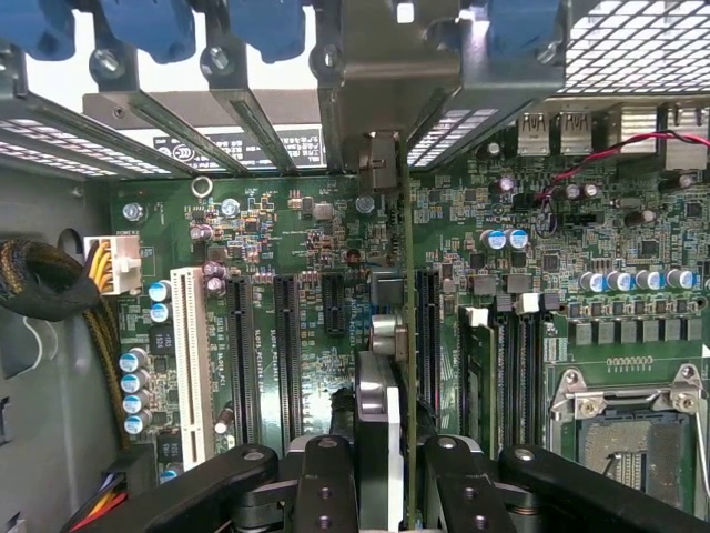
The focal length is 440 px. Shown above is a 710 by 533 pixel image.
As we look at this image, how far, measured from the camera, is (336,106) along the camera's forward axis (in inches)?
3.80

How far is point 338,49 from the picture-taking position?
80mm

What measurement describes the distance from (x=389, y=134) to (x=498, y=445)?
15.2 centimetres

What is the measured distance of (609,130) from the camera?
0.560 ft

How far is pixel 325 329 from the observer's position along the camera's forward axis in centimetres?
19.2

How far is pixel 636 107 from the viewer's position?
6.41 inches

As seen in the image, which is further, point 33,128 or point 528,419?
point 528,419

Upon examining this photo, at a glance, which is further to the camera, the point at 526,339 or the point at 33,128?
the point at 526,339

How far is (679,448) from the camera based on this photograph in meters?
0.203

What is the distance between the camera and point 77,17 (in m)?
0.074

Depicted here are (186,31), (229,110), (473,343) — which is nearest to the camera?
(186,31)

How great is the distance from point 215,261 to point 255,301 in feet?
0.079

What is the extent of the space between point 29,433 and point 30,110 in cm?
11.3

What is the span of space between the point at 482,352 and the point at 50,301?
0.153m

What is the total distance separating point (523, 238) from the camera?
0.186m

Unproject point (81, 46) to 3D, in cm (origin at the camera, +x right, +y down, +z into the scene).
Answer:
(-4.8, -4.0, 7.6)

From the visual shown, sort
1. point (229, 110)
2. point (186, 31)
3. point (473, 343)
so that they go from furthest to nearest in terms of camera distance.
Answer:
point (473, 343) > point (229, 110) > point (186, 31)

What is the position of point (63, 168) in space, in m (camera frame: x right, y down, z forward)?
(-0.100, -0.036, 0.149)

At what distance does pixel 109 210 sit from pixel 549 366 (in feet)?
0.681

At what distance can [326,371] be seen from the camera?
0.195 m

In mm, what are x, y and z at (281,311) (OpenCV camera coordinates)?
(-32, 17, 190)

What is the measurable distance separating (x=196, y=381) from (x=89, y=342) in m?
0.047

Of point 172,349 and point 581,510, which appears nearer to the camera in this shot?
point 581,510
